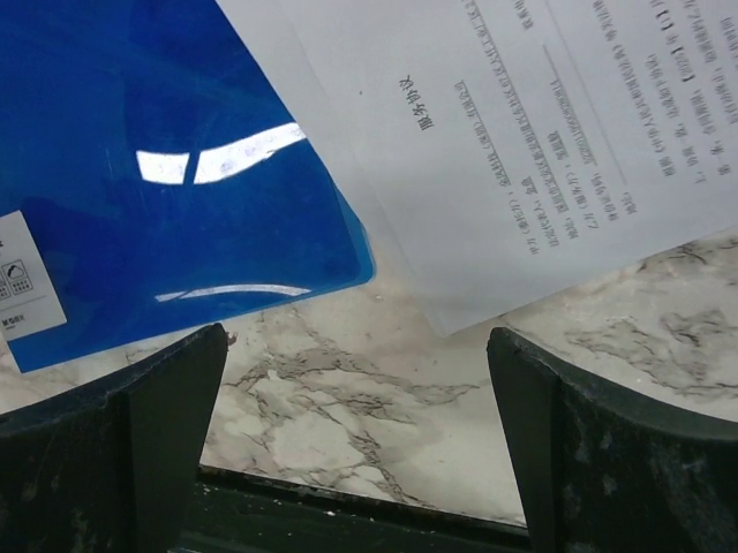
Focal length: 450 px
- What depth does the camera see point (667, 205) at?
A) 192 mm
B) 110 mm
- A)
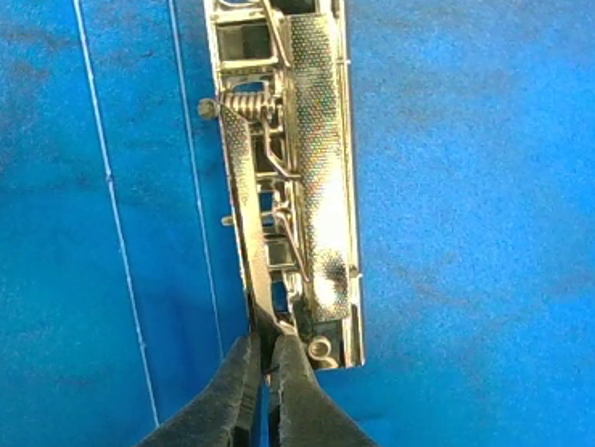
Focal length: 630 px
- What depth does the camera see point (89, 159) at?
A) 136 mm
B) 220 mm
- A)
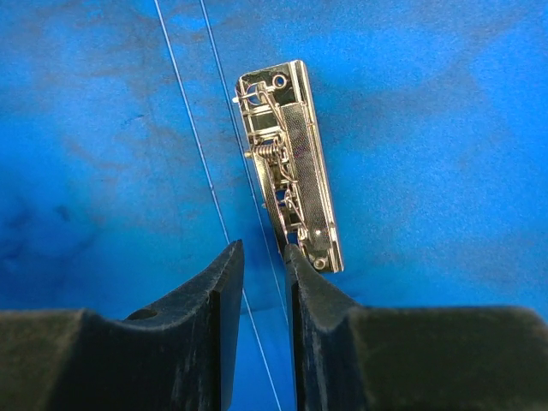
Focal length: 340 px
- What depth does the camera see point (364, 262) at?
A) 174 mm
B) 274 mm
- A)
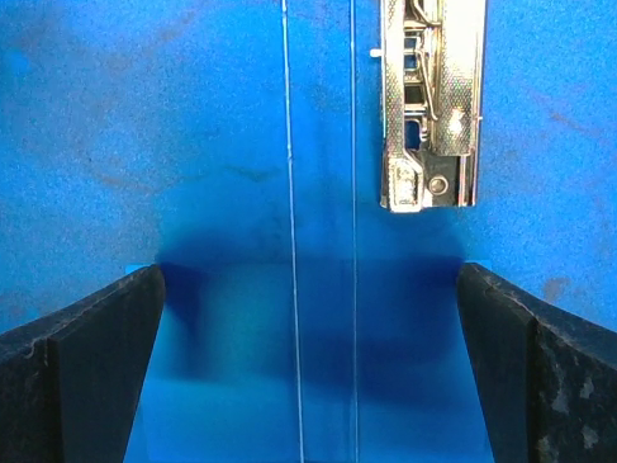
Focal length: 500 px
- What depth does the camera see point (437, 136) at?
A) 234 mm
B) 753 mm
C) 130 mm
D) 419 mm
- C)
